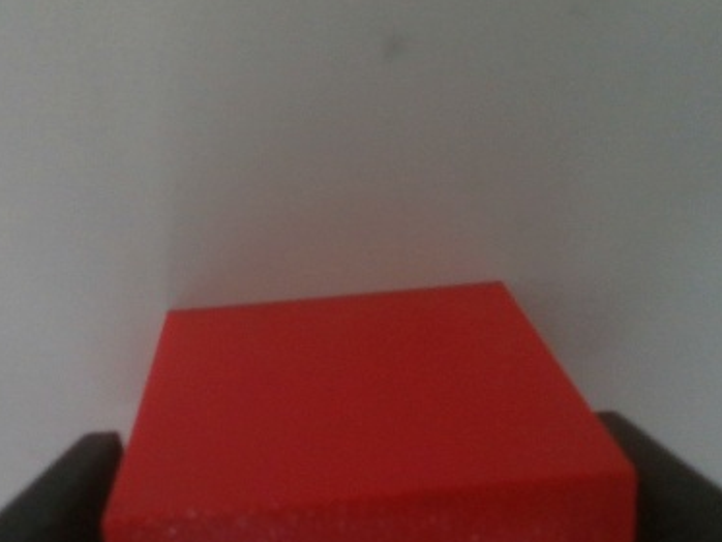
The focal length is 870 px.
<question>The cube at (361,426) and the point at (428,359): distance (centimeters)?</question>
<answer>1.7 cm</answer>
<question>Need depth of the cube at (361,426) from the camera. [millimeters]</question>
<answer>93 mm</answer>
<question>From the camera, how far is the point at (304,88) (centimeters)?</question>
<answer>11.5 cm</answer>
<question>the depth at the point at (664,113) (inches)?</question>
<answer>4.7 in</answer>
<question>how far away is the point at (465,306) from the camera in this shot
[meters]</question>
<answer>0.127 m</answer>
